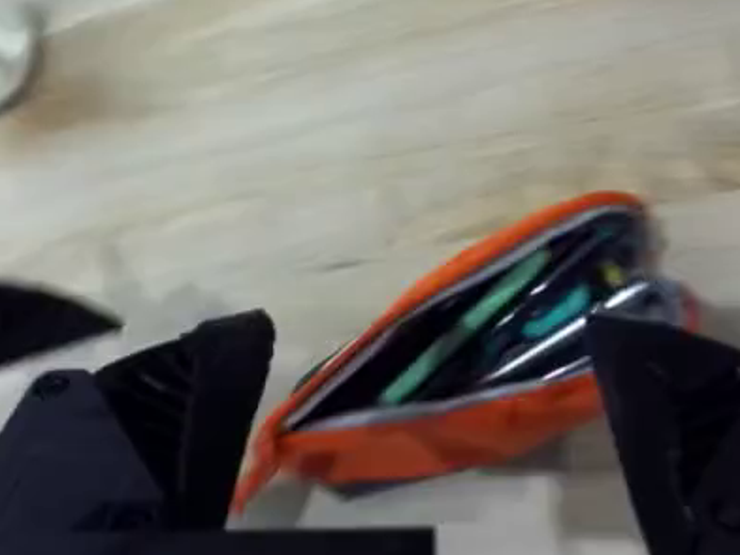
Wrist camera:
### Estimate the camera's range to point 466,134. I need it in centimetres. Number only.
41.0

### closest to cam between the bag at 454,373 and point 315,6?
bag at 454,373

### How far is the darker pen at 562,341 from where the picture was taken in centimetres? Number only.
32.7

### Point 238,63 vs the green pen at 471,317, which is nearer the lens?
green pen at 471,317

### Distance of point 275,226 from the lens in centimetres? Number only.
45.0

